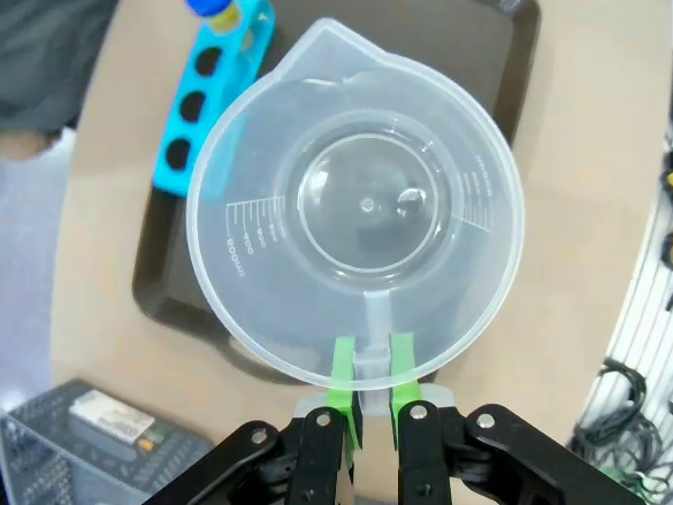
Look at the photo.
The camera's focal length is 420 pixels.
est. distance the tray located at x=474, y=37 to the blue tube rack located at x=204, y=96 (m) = 0.242
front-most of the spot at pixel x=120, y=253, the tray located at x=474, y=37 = tray located at x=474, y=37
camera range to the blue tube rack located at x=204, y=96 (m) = 0.306
